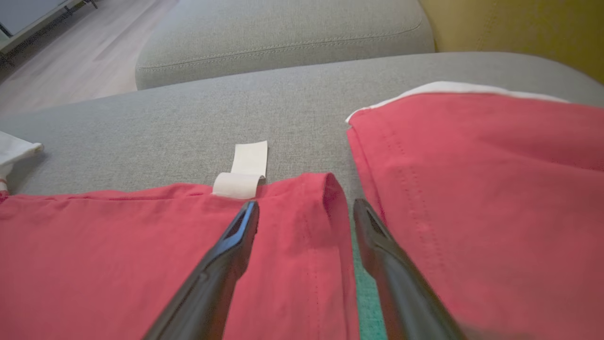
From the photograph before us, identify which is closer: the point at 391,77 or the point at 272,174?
the point at 272,174

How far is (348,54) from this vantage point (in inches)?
14.18

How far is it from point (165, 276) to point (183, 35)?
442 mm

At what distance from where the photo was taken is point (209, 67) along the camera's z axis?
385 mm

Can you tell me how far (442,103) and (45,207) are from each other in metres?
0.270

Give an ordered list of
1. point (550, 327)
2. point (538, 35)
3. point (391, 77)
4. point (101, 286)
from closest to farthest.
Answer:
point (550, 327)
point (101, 286)
point (391, 77)
point (538, 35)

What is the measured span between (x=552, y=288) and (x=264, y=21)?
460mm

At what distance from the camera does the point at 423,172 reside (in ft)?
0.335

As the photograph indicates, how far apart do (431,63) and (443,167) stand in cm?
19.9

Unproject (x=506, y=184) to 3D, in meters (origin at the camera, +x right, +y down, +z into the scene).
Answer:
(0.084, -0.002, 0.093)

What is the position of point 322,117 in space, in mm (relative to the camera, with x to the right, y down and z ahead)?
(17, -58, 189)

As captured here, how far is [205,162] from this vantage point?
173mm

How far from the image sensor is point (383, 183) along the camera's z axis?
105 mm

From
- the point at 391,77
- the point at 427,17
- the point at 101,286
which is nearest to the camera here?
the point at 101,286

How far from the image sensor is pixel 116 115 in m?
0.238

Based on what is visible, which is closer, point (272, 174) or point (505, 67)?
point (272, 174)

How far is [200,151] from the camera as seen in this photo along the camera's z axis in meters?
0.181

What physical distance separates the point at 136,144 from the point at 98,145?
0.042 metres

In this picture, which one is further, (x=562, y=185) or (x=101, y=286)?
(x=101, y=286)

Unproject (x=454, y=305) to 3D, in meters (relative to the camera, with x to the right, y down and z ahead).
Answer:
(0.057, 0.044, 0.085)

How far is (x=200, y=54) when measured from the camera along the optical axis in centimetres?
38.4

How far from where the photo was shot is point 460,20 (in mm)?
337

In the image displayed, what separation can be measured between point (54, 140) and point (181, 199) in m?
0.196
